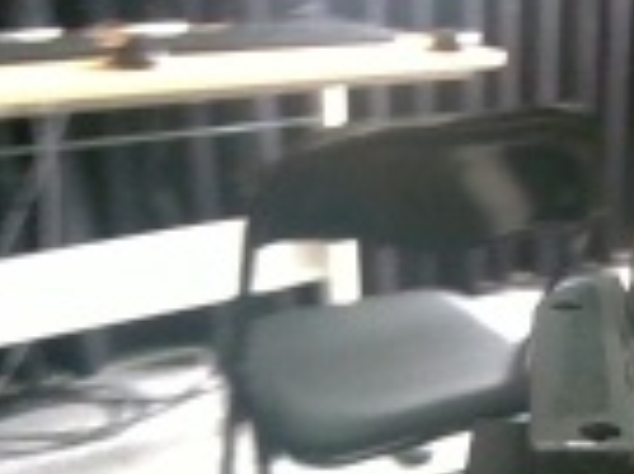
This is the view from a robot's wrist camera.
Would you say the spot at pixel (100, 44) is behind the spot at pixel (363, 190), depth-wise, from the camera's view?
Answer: Yep
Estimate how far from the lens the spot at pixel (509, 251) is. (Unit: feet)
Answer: 8.1
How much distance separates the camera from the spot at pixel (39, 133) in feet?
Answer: 6.2
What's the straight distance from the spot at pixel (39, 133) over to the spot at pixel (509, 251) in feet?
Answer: 3.6
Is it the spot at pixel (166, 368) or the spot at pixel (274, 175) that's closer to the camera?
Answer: spot at pixel (274, 175)
